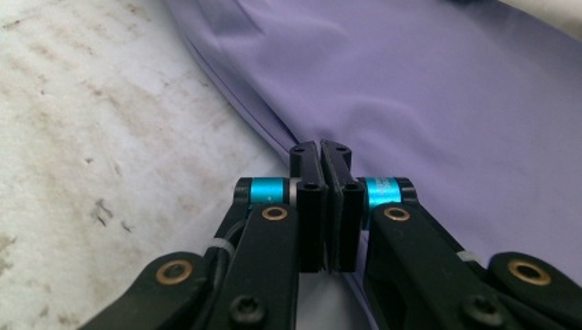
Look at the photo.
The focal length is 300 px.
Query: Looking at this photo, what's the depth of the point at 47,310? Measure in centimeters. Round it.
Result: about 8 centimeters
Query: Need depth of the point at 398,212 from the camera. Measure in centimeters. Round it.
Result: about 8 centimeters
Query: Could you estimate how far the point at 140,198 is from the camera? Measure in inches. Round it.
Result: about 4 inches
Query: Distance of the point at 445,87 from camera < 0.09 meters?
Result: no
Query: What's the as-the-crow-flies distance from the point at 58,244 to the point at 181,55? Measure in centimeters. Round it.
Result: about 9 centimeters
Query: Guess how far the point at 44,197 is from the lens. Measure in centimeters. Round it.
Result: about 10 centimeters
